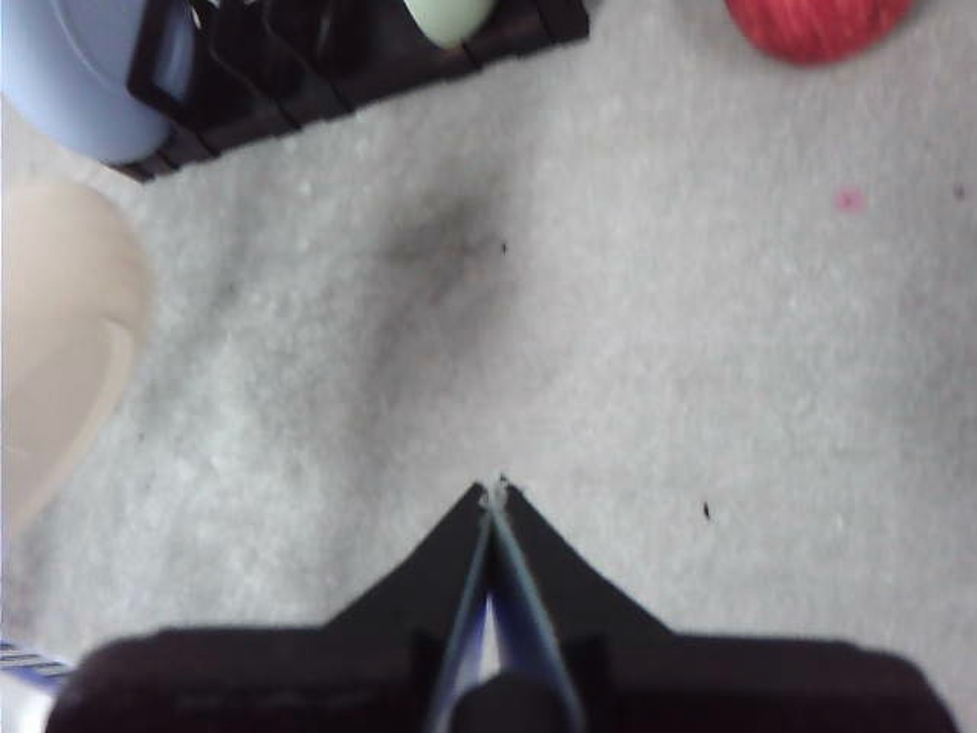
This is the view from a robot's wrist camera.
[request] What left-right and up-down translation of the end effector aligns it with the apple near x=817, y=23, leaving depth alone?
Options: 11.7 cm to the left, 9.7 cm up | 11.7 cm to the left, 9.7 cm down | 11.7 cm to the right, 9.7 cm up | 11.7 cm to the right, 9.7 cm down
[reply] 11.7 cm to the right, 9.7 cm up
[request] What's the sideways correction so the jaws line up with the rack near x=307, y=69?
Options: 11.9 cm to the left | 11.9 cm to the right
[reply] 11.9 cm to the left
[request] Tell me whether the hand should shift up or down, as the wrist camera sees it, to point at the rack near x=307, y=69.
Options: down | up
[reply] up
